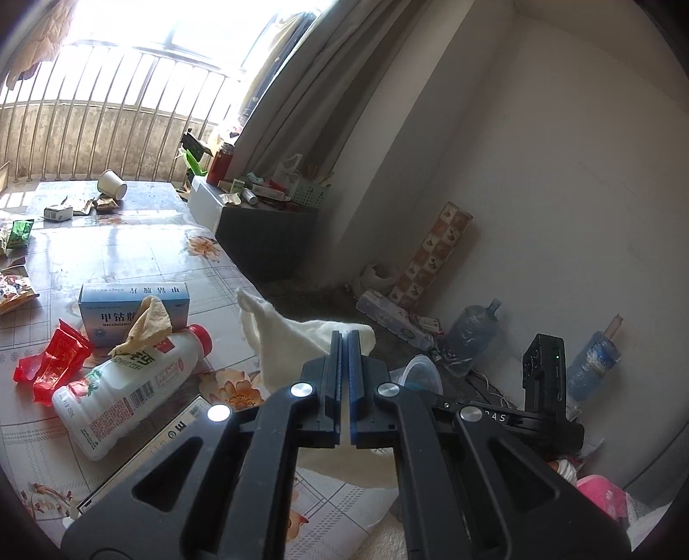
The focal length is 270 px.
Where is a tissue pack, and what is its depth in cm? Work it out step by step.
Position in the image: (391, 318)
Opposite edges: (361, 296), (432, 344)
Size in pixels = sqrt((432 - 361)^2 + (344 - 296)^2) = 86 px
Real size: about 50.1 cm
Distance from the camera = focal length * real size / size in pixels = 270 * 50.1 / 86 = 157.3 cm
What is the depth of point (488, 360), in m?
1.48
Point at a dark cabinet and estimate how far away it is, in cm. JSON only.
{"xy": [267, 232], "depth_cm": 111.9}
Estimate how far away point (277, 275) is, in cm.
136.4
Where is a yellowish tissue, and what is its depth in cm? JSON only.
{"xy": [146, 328], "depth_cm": 17.5}
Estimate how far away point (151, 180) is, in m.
1.60
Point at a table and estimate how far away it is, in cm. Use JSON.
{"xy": [129, 245], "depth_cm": 34.7}
